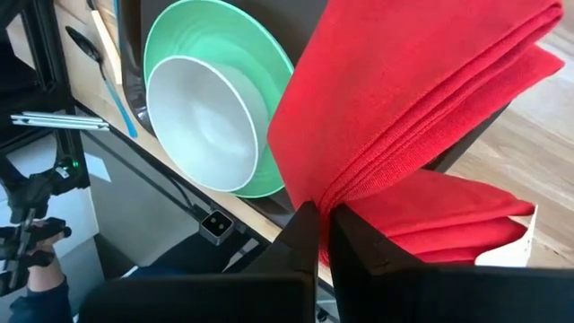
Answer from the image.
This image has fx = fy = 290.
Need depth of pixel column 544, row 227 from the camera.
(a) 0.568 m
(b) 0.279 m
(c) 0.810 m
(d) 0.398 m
(b)
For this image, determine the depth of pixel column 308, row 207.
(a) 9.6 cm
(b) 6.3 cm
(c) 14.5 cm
(a)
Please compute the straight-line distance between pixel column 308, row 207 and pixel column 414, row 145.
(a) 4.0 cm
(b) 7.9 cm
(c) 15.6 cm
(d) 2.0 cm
(a)
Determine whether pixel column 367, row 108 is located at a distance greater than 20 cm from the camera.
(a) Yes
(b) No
(b)
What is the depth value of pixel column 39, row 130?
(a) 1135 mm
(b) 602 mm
(b)
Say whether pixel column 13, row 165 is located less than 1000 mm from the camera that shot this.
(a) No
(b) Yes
(b)
